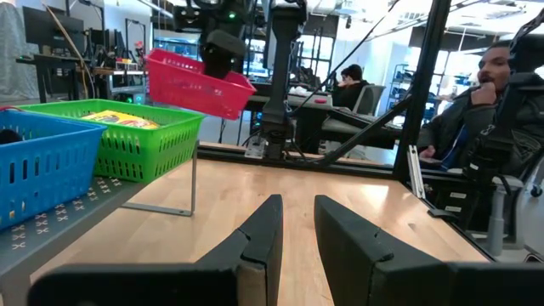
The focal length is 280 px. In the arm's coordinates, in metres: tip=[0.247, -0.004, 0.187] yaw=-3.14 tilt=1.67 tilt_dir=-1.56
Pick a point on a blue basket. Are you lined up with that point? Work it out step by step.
Blue basket: at (46, 161)
Going straight down, the gripper lands: below the image
Error right in the image ≈ -0.161 m
Error up in the image ≈ 0.072 m
Image right, in the arm's axes = (cos(yaw), sin(yaw)) = (cos(-3.14), sin(-3.14)) = (-1.000, -0.002)
Image up, in the arm's axes = (-sin(yaw), cos(yaw)) = (0.002, -1.000)
Move = error right · image right + error up · image up = -0.161 · (-1.000, -0.002) + 0.072 · (0.002, -1.000) = (0.161, -0.072) m
Target = tip + move = (0.247, -0.004) + (0.161, -0.072) = (0.408, -0.076) m
Length of the move = √(0.161² + (-0.072)²) = 0.176 m
Lined up (within 0.02 m)? 0.176 ≥ 0.02, so no
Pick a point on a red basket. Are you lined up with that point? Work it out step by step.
Red basket: at (202, 93)
Going straight down, the gripper lands: below the image
Error right in the image ≈ -0.121 m
Error up in the image ≈ 0.319 m
Image right, in the arm's axes = (cos(yaw), sin(yaw)) = (cos(-3.14), sin(-3.14)) = (-1.000, -0.002)
Image up, in the arm's axes = (-sin(yaw), cos(yaw)) = (0.002, -1.000)
Move = error right · image right + error up · image up = -0.121 · (-1.000, -0.002) + 0.319 · (0.002, -1.000) = (0.122, -0.319) m
Target = tip + move = (0.247, -0.004) + (0.122, -0.319) = (0.369, -0.323) m
Length of the move = √(0.122² + (-0.319)²) = 0.342 m
Lined up (within 0.02 m)? 0.342 ≥ 0.02, so no
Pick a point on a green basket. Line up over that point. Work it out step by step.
Green basket: at (140, 153)
Going straight down, the gripper lands: below the image
Error right in the image ≈ -0.131 m
Error up in the image ≈ 0.140 m
Image right, in the arm's axes = (cos(yaw), sin(yaw)) = (cos(-3.14), sin(-3.14)) = (-1.000, -0.002)
Image up, in the arm's axes = (-sin(yaw), cos(yaw)) = (0.002, -1.000)
Move = error right · image right + error up · image up = -0.131 · (-1.000, -0.002) + 0.140 · (0.002, -1.000) = (0.131, -0.140) m
Target = tip + move = (0.247, -0.004) + (0.131, -0.140) = (0.378, -0.144) m
Length of the move = √(0.131² + (-0.140)²) = 0.192 m
Lined up before moving (within 0.02 m)? 0.192 ≥ 0.02, so no
